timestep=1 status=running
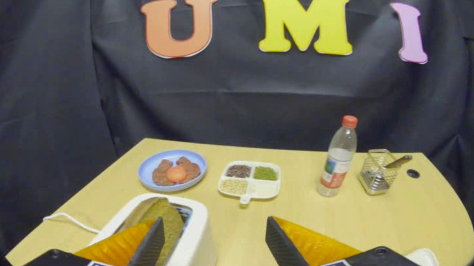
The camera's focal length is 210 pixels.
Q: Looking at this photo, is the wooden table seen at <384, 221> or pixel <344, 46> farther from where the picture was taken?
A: pixel <344, 46>
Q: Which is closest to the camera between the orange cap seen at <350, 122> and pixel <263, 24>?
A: the orange cap seen at <350, 122>
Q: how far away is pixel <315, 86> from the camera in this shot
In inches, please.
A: about 29.9 inches
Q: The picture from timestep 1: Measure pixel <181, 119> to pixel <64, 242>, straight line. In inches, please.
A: about 27.3 inches
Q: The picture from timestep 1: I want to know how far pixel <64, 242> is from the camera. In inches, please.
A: about 10.8 inches
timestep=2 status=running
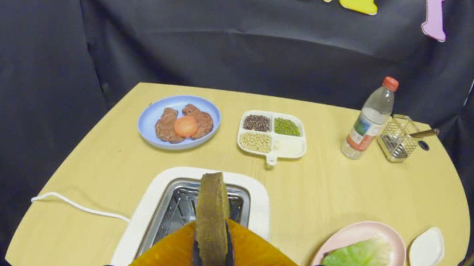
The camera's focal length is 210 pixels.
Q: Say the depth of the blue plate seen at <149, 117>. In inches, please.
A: about 19.9 inches
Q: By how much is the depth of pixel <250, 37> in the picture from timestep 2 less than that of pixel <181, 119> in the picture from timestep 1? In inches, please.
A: 8.3 inches
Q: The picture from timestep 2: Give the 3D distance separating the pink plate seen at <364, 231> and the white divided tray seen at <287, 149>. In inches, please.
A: about 10.7 inches
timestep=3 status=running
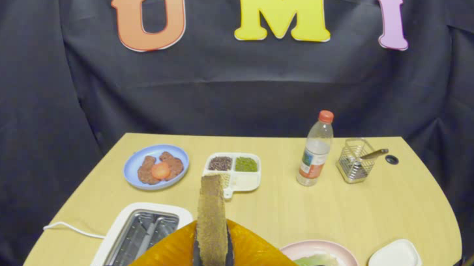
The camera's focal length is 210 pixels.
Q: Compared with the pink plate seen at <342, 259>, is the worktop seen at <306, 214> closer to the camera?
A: no
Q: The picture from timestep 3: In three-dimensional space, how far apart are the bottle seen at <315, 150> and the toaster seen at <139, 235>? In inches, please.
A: about 16.6 inches
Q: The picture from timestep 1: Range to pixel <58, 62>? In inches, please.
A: about 21.6 inches
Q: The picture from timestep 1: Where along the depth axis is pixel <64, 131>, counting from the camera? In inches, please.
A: about 24.7 inches
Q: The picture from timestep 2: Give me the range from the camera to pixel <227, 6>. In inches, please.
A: about 22.5 inches
